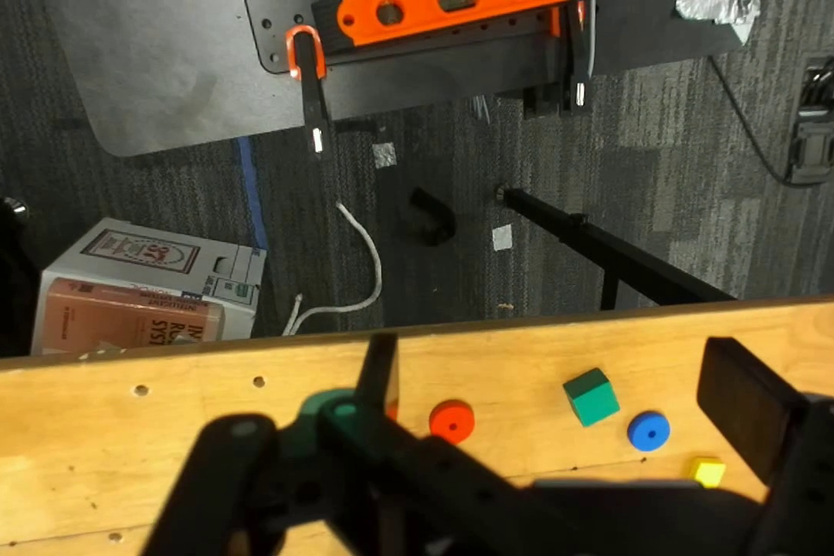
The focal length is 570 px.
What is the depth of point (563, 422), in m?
0.489
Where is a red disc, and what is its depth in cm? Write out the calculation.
Pixel: (451, 420)
Opposite edges: (431, 411), (473, 428)
Span in pixels = √((473 - 431)² + (428 - 411)²) = 45 px
Real span ≈ 3.7 cm
Distance = focal length · real span / span in pixels = 570 · 3.7 / 45 = 46.9 cm
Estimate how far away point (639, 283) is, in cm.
74.7
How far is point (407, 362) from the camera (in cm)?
43.9
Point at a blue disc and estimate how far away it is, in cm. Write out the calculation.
Pixel: (649, 431)
Opposite edges: (629, 441), (668, 421)
Span in pixels = √((668 - 629)² + (441 - 421)²) = 44 px
Real span ≈ 3.8 cm
Distance = focal length · real span / span in pixels = 570 · 3.8 / 44 = 49.2 cm
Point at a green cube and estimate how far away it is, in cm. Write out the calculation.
Pixel: (592, 398)
Opposite edges: (581, 375), (602, 419)
Span in pixels = √((602 - 581)² + (419 - 375)²) = 49 px
Real span ≈ 4.0 cm
Distance = focal length · real span / span in pixels = 570 · 4.0 / 49 = 46.5 cm
